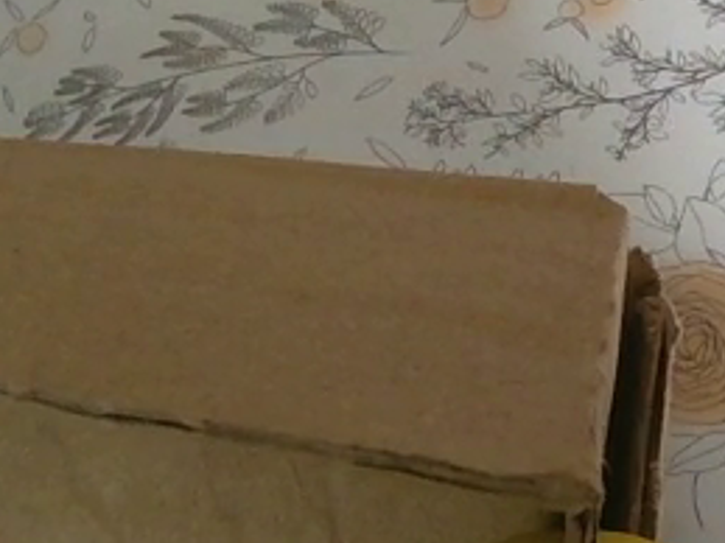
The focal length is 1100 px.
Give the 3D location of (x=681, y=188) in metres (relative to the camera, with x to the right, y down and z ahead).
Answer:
(0.077, -0.020, 0.257)

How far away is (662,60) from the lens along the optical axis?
26.4cm

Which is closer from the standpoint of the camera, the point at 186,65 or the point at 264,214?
the point at 264,214

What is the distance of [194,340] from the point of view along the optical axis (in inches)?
3.76

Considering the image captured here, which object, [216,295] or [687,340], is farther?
[687,340]

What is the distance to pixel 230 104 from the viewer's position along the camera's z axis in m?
0.303

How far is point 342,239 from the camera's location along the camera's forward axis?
0.344ft

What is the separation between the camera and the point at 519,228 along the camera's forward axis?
10.2 centimetres

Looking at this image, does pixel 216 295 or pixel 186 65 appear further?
pixel 186 65

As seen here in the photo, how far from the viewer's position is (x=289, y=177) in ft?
0.386

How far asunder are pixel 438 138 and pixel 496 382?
0.661 ft

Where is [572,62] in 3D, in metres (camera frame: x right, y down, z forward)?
(0.053, -0.053, 0.272)

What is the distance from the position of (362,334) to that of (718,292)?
7.05 inches

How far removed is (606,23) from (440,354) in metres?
0.203

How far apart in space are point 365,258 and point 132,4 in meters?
0.240

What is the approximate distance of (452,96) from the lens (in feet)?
0.924

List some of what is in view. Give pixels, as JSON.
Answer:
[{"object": "box", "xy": [76, 432]}]

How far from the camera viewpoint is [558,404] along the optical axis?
82mm
